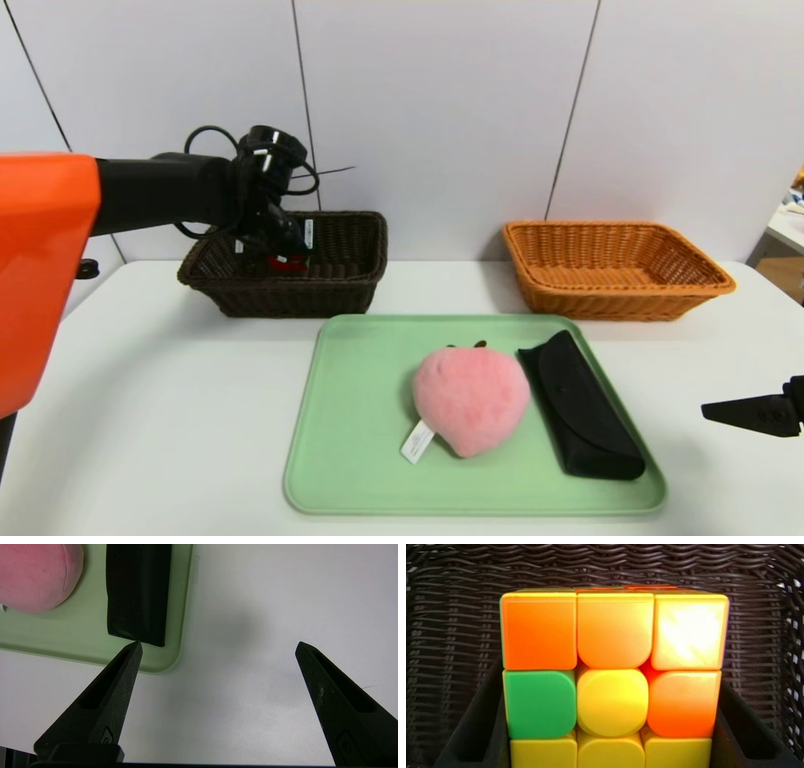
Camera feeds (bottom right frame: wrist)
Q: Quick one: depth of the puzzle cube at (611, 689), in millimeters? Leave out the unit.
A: 93
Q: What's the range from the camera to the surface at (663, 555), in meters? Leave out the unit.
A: 0.199
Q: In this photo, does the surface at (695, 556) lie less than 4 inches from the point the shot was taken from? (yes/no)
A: no
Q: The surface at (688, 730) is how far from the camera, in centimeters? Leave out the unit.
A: 9.9
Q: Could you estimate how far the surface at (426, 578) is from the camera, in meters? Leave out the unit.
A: 0.194
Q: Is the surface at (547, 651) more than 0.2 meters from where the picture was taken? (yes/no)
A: no
